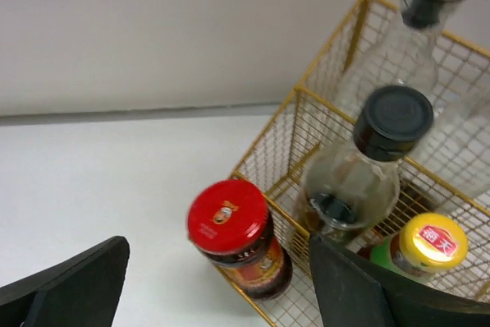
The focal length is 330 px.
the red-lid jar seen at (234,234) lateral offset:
0.9 cm to the right
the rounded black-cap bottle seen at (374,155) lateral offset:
7.5 cm to the right
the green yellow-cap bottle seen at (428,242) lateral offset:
11.5 cm to the right
